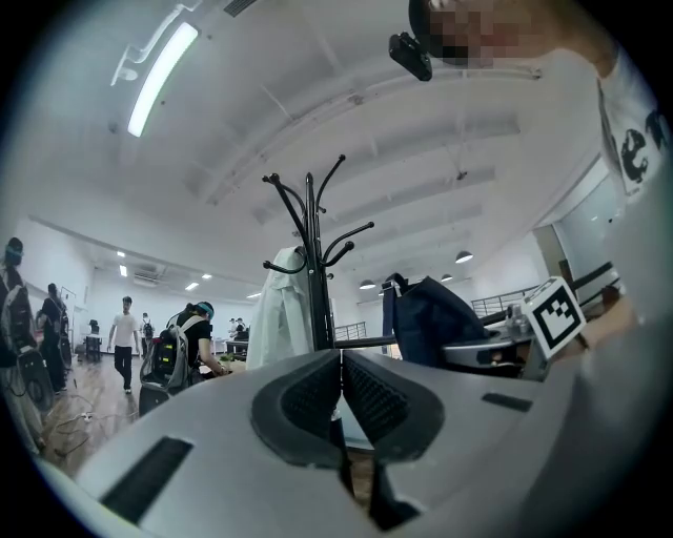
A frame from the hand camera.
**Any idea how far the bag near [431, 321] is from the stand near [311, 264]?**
0.30m

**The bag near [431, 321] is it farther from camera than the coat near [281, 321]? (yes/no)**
no

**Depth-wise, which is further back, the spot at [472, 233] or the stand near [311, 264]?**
the spot at [472, 233]

